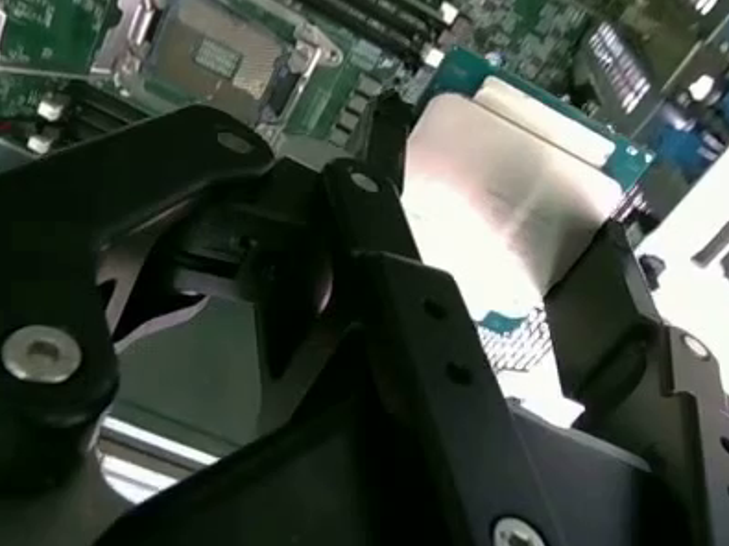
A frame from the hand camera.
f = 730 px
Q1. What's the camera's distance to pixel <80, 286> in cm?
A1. approx. 7.8 centimeters

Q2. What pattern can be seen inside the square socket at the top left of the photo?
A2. It has a fine grid of tiny contacts with a small rectangular area in the middle.

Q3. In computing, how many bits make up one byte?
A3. Eight bits

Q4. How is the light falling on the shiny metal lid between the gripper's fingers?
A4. Strong glare, partly overexposed

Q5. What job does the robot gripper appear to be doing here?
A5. It appears to be handling a computer processor near a circuit board with a socket.

